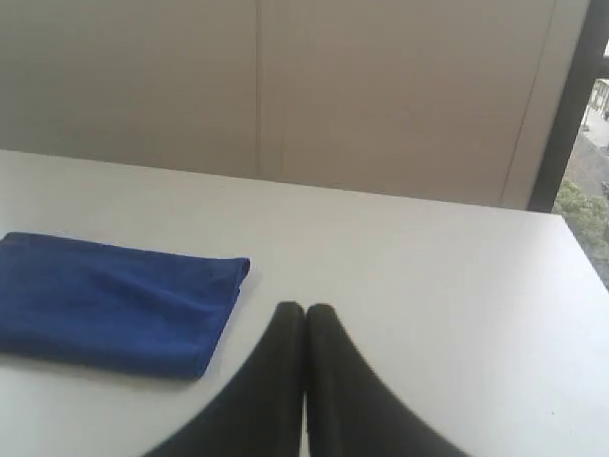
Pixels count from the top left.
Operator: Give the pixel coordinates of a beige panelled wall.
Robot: column 285, row 81
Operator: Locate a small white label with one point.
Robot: I can't find the small white label in this picture.
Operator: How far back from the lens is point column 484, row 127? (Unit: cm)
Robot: 101.0 centimetres.
